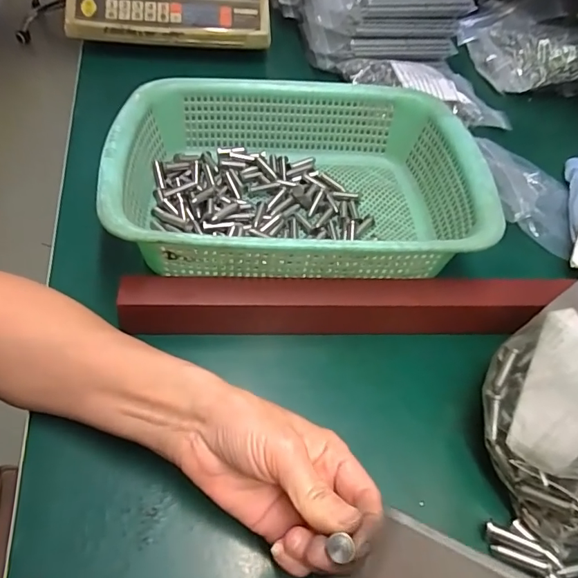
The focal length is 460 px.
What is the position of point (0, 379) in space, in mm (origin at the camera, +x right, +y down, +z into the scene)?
(-177, 55, 275)

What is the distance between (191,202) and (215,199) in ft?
0.08

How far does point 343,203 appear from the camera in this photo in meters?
0.45

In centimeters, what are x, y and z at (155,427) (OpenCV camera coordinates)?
(-7.5, 7.7, 25.7)

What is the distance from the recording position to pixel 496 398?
298 mm

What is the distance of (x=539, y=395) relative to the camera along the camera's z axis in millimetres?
276

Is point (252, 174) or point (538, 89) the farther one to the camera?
point (538, 89)

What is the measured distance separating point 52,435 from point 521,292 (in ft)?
1.11

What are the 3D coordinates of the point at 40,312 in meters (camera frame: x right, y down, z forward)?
(-0.155, 0.014, 0.280)

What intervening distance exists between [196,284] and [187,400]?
0.325 feet

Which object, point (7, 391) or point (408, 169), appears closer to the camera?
point (7, 391)

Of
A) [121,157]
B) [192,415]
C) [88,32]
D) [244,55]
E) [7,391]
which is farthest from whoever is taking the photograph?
[244,55]

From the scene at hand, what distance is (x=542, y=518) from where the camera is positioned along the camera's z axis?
27.4 cm

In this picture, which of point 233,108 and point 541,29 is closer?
point 233,108

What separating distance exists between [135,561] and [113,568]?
0.01 metres

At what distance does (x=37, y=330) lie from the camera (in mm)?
272

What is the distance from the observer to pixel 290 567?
21.9 centimetres

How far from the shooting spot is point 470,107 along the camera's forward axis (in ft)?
1.82

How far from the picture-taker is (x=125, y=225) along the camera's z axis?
0.973 ft

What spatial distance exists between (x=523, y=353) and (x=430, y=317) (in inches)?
2.64

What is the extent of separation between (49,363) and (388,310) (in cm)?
22.8

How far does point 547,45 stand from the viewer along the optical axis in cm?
62.3

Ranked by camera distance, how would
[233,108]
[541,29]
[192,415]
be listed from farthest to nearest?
[541,29]
[233,108]
[192,415]
